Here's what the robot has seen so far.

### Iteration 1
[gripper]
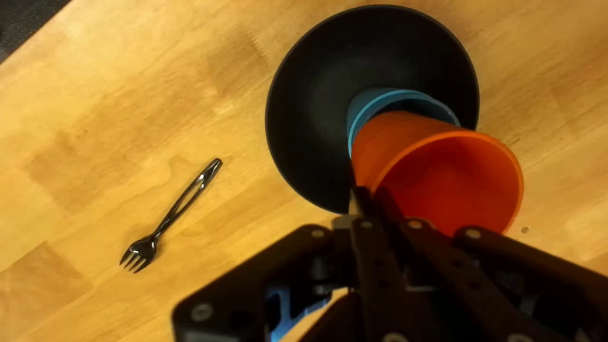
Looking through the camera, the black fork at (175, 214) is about 37.1 centimeters away.

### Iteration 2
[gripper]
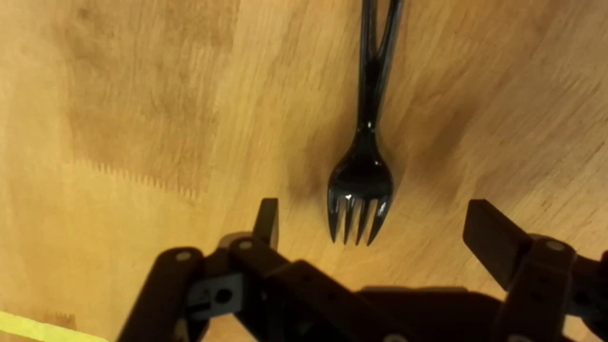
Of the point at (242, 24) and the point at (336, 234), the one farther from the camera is the point at (336, 234).
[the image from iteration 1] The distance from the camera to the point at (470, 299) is 8.2 centimeters.
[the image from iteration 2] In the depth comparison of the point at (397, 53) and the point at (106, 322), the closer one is the point at (397, 53).
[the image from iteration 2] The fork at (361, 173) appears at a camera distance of 15.1 centimeters.
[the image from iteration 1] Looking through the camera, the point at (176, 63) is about 31.8 centimeters away.
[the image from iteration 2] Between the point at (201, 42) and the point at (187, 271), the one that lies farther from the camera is the point at (201, 42).
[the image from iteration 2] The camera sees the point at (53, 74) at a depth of 15.6 centimeters.
